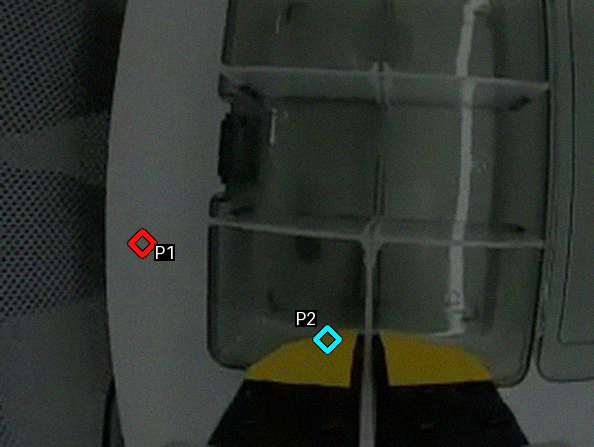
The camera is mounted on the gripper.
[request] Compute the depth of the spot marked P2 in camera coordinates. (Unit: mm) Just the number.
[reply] 108
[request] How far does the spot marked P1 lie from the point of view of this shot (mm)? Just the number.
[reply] 218
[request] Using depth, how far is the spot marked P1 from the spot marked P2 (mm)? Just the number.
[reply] 139
